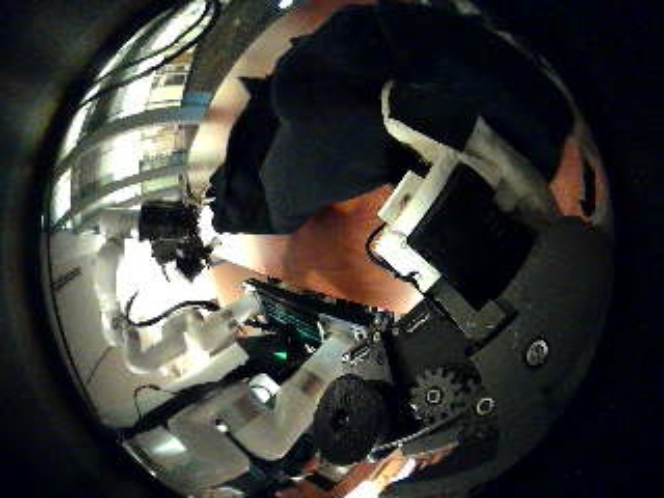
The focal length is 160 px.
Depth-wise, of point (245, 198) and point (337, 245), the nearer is point (337, 245).
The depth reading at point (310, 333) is 45.4 cm.
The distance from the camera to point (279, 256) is 32.2 cm.
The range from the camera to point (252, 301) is 59.8 cm.
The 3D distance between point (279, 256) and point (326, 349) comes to 23.4 cm.
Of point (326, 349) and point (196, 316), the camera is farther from point (196, 316).
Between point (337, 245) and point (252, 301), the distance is 55.3 cm.
